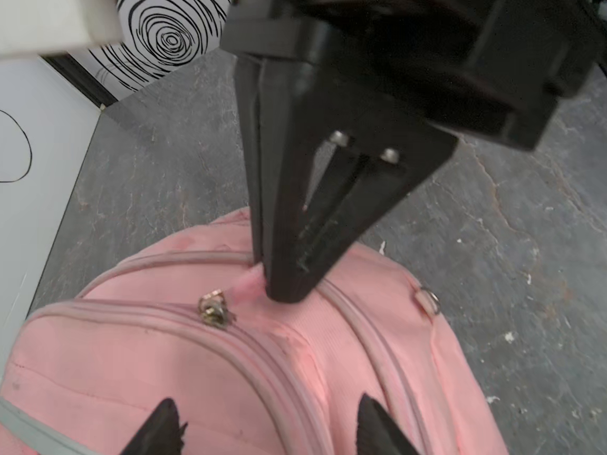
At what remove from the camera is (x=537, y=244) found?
10.48 inches

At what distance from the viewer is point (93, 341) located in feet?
0.527

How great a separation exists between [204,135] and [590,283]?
43.8 cm

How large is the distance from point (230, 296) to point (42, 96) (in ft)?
2.340

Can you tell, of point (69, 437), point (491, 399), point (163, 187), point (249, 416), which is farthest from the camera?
point (163, 187)

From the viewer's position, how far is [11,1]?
2.23 inches

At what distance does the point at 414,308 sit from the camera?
0.169 meters

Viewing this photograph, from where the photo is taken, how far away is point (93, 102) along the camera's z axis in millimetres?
709

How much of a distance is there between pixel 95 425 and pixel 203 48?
0.660 metres

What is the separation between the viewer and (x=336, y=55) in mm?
85

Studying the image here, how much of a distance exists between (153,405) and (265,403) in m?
0.050

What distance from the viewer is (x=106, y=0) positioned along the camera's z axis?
65 mm

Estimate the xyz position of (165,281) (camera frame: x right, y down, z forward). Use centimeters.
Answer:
(-7.6, 2.8, 18.9)

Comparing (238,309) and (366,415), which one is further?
(238,309)

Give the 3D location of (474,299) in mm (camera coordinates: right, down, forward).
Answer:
(120, 47, 267)

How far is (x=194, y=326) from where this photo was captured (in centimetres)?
13.4

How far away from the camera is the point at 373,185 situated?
12.8 cm

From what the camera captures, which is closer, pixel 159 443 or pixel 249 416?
pixel 159 443

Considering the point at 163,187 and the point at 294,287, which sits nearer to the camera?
the point at 294,287

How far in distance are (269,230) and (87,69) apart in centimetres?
77.9

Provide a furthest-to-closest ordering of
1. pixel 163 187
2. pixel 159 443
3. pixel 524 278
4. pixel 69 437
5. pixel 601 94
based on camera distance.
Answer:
pixel 163 187, pixel 601 94, pixel 524 278, pixel 69 437, pixel 159 443

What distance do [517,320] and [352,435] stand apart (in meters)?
0.177

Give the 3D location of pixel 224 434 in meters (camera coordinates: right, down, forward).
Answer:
(-0.027, 0.066, 0.121)
